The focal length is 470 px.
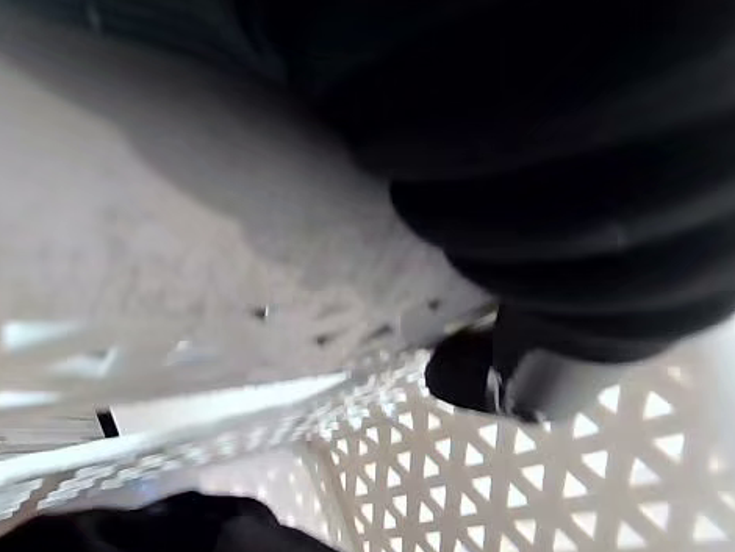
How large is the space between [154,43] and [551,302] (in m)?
0.059

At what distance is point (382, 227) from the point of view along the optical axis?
76 millimetres

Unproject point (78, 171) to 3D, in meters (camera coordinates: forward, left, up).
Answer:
(0.047, 0.029, 0.011)

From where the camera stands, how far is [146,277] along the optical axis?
0.063 meters

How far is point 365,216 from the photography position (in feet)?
0.236

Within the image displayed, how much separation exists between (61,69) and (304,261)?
1.62 inches

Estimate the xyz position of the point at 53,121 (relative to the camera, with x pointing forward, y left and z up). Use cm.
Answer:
(4.4, 2.9, 1.4)

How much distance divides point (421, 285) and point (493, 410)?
46 millimetres

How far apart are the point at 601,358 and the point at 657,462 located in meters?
0.059

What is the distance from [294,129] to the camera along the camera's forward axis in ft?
0.180

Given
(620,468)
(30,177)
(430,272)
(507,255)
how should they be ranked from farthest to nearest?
1. (620,468)
2. (430,272)
3. (507,255)
4. (30,177)

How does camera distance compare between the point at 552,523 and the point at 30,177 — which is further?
the point at 552,523

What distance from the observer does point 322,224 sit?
0.070 m

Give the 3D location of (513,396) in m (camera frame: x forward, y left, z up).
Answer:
(0.112, -0.034, -0.029)

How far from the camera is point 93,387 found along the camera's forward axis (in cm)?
7.7

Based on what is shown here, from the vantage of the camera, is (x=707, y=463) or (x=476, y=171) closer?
(x=476, y=171)

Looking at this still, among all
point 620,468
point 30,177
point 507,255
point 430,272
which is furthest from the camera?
point 620,468

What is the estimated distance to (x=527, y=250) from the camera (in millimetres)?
63

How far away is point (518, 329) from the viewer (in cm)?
10.1

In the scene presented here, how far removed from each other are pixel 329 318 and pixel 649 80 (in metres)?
0.063

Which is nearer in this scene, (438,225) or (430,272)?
(438,225)

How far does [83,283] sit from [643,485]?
0.144m

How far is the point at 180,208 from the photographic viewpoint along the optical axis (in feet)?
0.184
